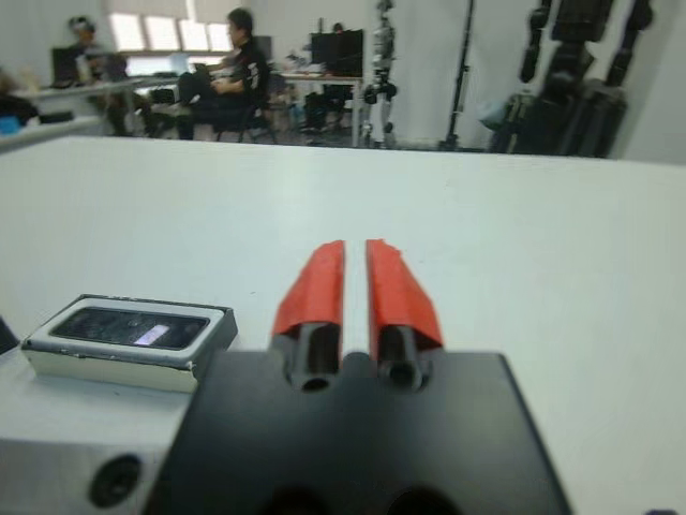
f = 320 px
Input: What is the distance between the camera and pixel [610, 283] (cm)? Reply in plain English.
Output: Pixel [610, 283] has a depth from the camera of 24.9 centimetres.
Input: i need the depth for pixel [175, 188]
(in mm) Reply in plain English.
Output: Measured from the camera, pixel [175, 188] is 436 millimetres away.
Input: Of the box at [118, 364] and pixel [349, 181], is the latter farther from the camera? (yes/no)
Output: Yes.
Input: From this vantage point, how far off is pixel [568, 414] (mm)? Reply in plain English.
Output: The camera sees pixel [568, 414] at a depth of 156 millimetres.
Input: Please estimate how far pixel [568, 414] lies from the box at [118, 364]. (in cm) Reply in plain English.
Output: The straight-line distance between pixel [568, 414] and the box at [118, 364] is 22.6 centimetres.
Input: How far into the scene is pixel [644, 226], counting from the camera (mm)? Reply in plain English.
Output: In camera coordinates, pixel [644, 226] has a depth of 336 millimetres.
